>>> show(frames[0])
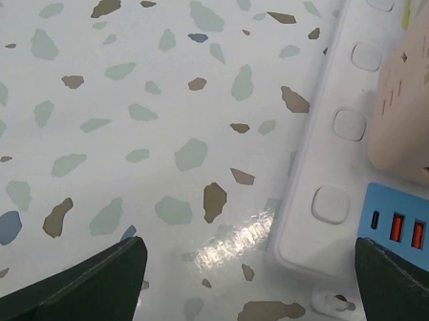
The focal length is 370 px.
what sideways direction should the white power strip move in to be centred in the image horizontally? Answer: left
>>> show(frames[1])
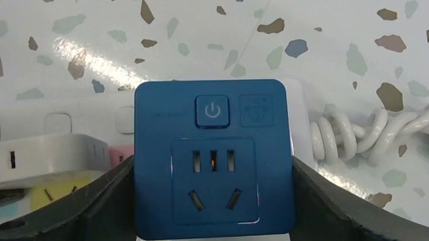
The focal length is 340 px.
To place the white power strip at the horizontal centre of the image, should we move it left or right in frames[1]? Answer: right
